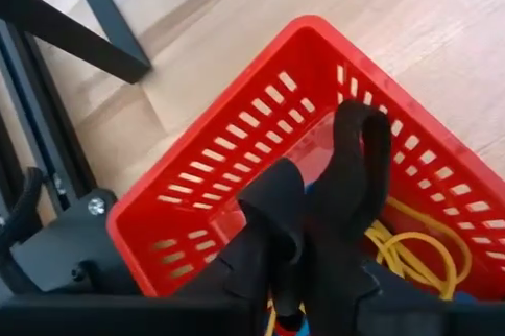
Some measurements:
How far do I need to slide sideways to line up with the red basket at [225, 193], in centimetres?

2.3 cm to the left, more or less.

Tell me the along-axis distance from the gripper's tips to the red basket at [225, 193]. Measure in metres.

Estimated 0.060 m.

